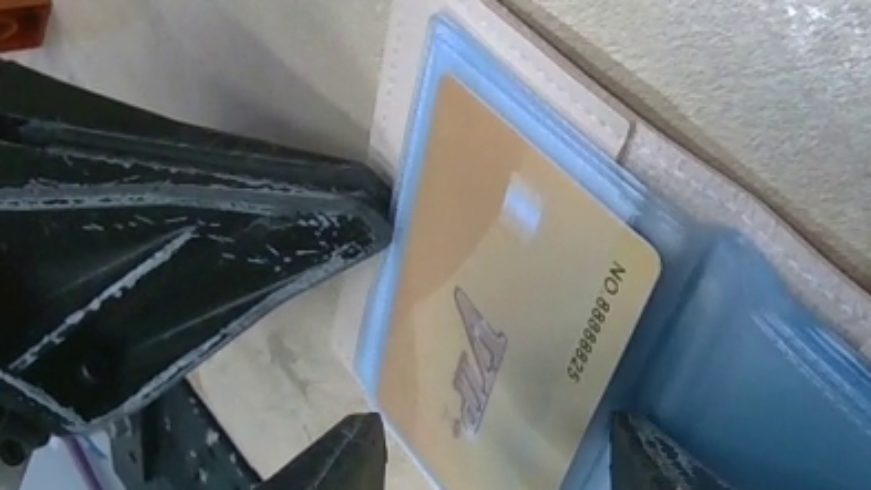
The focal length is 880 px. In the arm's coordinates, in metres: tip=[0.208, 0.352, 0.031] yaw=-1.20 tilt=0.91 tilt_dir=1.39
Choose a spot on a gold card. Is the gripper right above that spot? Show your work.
Gold card: at (524, 282)
Spot straight below the gripper: (534, 412)
Error right in the picture ≈ -0.002 m
Error up in the picture ≈ 0.024 m
Picture right, in the arm's axes = (cos(yaw), sin(yaw)) = (cos(-1.20), sin(-1.20)) = (0.362, -0.932)
Picture up, in the arm's axes = (-sin(yaw), cos(yaw)) = (0.932, 0.362)
Move = error right × picture right + error up × picture up = -0.002 × (0.362, -0.932) + 0.024 × (0.932, 0.362) = (0.022, 0.011) m
Goal = tip + move = (0.208, 0.352) + (0.022, 0.011) = (0.230, 0.363) m
Distance to move = √(0.022² + 0.011²) = 0.025 m
Lined up (within 0.02 m)? 0.025 ≥ 0.02, so no
